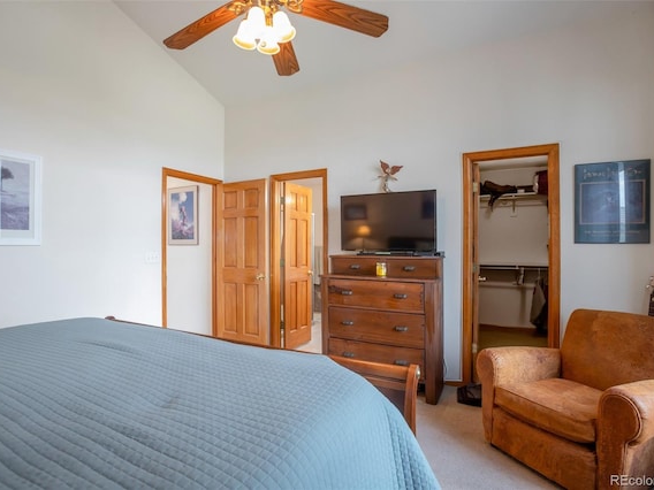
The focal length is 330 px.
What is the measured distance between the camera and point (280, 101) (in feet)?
12.8

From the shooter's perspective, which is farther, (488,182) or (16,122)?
(488,182)

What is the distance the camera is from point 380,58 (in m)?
3.23

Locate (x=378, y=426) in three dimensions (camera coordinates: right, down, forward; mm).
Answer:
(153, 546, 1002)

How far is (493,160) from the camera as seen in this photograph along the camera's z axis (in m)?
3.04

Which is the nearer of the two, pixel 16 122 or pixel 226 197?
pixel 16 122

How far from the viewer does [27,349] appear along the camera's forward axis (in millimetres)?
1316

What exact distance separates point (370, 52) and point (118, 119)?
249 centimetres

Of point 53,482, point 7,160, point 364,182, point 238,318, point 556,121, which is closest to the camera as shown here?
point 53,482

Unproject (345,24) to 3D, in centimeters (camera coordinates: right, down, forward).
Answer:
(11, -126, 189)

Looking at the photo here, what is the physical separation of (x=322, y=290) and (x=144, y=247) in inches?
75.5

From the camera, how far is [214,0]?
280 centimetres

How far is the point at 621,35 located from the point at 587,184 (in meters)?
1.15

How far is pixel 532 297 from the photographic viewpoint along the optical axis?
4537 millimetres

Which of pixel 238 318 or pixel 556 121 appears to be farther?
pixel 238 318

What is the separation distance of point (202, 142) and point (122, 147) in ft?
3.28

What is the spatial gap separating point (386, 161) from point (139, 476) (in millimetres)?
3188

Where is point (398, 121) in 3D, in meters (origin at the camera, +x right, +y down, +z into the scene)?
(0.71, -1.23, 3.32)

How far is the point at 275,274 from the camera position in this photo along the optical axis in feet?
13.0

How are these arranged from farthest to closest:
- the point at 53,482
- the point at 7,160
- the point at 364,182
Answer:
the point at 364,182 > the point at 7,160 > the point at 53,482

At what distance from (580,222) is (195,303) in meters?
4.16

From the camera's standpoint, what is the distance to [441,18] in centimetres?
277

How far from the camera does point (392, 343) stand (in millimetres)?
2751
